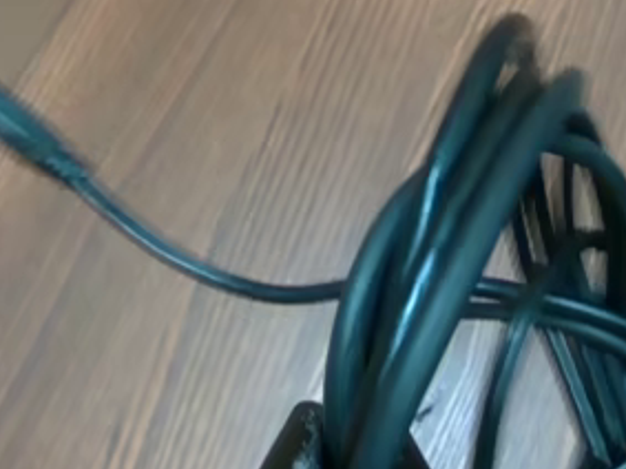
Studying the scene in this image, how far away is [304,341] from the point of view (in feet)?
1.647

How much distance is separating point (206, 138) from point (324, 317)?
0.187 meters

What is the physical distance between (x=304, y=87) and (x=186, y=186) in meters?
0.124

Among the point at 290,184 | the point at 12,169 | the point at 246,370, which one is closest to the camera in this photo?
the point at 246,370

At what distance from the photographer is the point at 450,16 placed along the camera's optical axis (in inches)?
22.49

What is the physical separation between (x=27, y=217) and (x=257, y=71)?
0.225 meters

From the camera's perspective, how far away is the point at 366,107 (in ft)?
1.840

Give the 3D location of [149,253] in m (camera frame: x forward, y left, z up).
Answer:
(0.561, 0.124, -0.014)

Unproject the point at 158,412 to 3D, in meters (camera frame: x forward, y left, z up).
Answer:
(0.513, 0.106, -0.122)

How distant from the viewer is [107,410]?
524 mm

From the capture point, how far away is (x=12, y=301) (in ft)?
1.905

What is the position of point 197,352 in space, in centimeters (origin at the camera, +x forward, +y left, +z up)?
(52.1, 8.0, -8.3)

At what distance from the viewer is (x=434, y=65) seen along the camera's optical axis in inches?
21.96

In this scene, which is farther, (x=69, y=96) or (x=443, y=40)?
(x=69, y=96)

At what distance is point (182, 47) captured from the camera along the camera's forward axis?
635 millimetres

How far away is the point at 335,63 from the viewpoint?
0.585m

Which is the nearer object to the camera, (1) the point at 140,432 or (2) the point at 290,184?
(1) the point at 140,432

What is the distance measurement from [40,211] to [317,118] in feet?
0.792

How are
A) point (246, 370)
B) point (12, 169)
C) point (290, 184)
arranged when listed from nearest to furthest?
point (246, 370) → point (290, 184) → point (12, 169)

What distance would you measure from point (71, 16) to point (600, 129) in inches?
19.35

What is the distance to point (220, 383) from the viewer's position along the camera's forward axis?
50.8cm

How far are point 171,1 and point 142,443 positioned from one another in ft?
1.276

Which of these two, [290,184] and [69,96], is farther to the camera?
[69,96]
